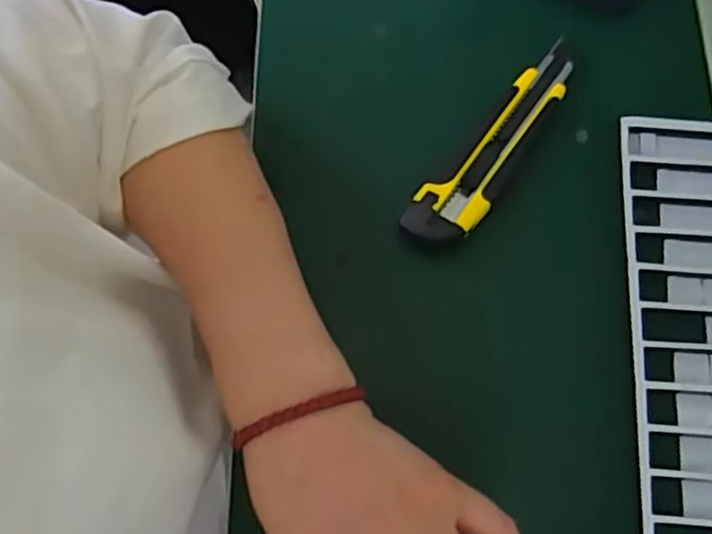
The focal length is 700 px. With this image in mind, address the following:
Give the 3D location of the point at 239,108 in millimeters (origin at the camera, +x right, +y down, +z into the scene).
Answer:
(-63, -86, 383)

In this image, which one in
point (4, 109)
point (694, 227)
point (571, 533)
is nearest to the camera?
point (4, 109)

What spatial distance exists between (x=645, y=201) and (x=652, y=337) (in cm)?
8.6

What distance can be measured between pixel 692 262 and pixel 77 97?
1.120ft

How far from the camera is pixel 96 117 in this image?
320mm

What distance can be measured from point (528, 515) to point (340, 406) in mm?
137

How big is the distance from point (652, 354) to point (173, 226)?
10.56 inches

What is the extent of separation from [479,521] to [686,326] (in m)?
0.181

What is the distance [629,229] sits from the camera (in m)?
0.409

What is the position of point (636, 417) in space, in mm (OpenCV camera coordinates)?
(154, 83, 375)

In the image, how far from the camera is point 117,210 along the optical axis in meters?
0.361

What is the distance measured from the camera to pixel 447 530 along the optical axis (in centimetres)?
29.1

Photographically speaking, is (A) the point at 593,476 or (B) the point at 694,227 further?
(B) the point at 694,227

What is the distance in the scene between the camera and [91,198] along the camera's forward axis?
341mm

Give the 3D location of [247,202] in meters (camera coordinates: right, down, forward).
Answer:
(-0.053, -0.032, 0.346)

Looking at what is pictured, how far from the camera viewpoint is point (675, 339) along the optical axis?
1.272ft

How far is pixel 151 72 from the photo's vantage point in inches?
13.71

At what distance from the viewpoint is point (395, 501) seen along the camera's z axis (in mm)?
286

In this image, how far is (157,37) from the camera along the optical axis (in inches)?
14.07

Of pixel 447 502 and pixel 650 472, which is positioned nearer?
pixel 447 502

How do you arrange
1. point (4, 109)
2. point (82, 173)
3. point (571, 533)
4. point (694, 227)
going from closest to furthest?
point (4, 109) < point (82, 173) < point (571, 533) < point (694, 227)

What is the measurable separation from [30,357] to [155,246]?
0.103m

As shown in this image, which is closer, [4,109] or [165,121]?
[4,109]
